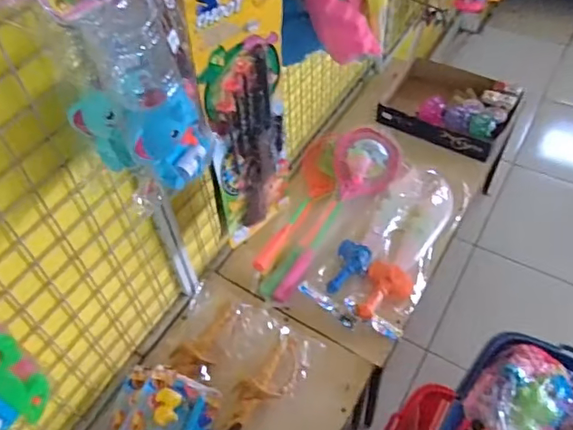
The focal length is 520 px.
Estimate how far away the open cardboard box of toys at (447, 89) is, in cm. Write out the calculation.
Edge pixels: (395, 83), (509, 125)
Real size ≈ 32.2 cm
Size in pixels = √((509 − 395)² + (125 − 83)²) = 121 px
Distance from the camera = focal length × real size / size in pixels = 520 × 32.2 / 121 = 138.4 cm
